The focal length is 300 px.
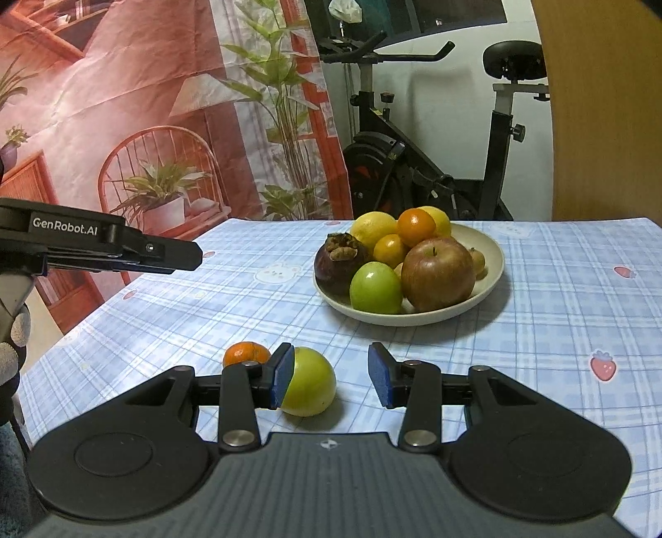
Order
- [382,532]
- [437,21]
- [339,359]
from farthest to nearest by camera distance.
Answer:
1. [437,21]
2. [339,359]
3. [382,532]

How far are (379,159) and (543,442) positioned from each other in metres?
1.220

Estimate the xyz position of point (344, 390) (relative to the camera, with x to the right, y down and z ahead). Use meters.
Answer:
(0.012, 0.083, 0.206)

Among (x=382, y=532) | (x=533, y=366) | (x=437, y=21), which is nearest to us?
(x=382, y=532)

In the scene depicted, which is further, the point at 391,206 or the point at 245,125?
the point at 391,206

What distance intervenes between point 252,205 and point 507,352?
968mm

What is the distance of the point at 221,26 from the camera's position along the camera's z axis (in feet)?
2.429

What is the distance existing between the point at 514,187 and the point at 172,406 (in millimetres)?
1276

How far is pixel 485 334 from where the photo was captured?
21.7 centimetres

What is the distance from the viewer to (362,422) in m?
0.179

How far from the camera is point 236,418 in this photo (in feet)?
0.208

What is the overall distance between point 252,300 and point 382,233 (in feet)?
0.531

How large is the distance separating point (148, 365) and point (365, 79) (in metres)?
1.178

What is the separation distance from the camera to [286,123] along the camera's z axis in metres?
1.004

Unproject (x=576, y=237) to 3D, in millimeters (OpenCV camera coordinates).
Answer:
(323, -45, 302)

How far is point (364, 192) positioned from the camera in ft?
4.231

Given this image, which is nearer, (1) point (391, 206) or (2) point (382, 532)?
(2) point (382, 532)

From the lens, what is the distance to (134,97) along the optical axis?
675mm

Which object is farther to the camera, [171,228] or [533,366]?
[171,228]

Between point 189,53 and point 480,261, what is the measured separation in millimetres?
1002

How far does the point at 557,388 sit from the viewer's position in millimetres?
151

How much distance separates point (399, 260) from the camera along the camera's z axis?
0.286 metres

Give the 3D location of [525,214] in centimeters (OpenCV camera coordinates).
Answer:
(78.2, -22.6, 102.3)
